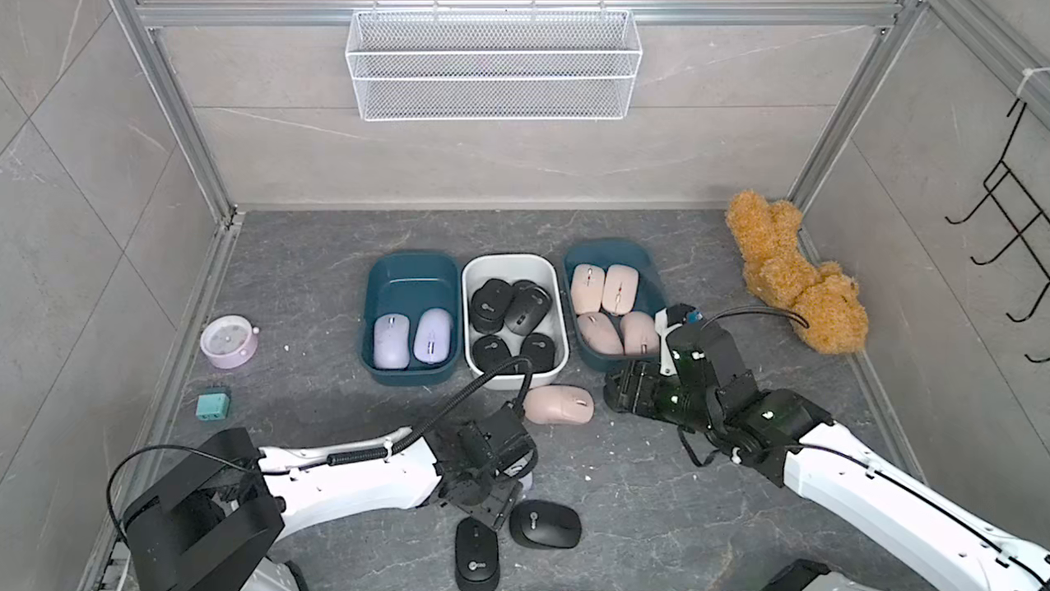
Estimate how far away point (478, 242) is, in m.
1.174
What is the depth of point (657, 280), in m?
1.093
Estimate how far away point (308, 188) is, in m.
1.238
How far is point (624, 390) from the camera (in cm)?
74.0
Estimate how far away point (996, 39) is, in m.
0.762
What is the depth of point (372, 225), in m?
1.206
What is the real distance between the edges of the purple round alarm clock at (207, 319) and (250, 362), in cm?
11.4
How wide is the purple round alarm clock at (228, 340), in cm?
9.5
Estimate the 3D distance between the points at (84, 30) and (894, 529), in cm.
109.8
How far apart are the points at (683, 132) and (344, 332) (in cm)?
72.3
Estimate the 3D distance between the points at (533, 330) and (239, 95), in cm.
66.6
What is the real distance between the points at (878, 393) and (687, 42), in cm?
67.9
